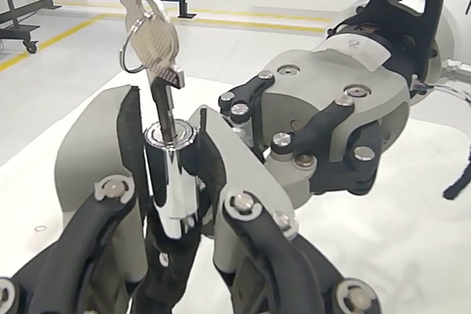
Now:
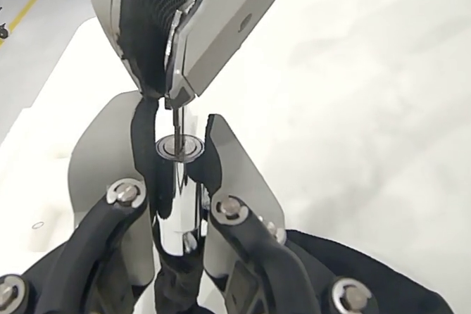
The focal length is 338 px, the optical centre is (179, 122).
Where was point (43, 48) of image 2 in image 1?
[63, 76]
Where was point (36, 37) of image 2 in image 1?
[61, 64]
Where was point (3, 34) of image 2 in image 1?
[32, 50]
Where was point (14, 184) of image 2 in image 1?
[28, 184]
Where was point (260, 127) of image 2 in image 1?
hidden
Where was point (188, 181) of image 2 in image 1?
moved
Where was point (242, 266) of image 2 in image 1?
on the gripper
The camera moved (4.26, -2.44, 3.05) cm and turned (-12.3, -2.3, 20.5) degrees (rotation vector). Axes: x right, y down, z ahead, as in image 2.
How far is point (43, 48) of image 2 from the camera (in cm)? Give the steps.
Match in image 1: (63, 76)
Lens distortion: small
Corrected for the turn = (63, 76) rotated by (12.3, 2.3, -20.5) degrees = (51, 45)
Shift in x = 51 − 43 = 8 px, too small to triangulate
Estimated depth ≈ 201.2 cm
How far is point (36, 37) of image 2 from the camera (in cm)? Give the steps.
Match in image 1: (61, 64)
Lens distortion: small
Corrected for the turn = (61, 64) rotated by (12.3, 2.3, -20.5) degrees = (44, 34)
Shift in x = 44 − 36 = 8 px, too small to triangulate
Estimated depth ≈ 215.3 cm
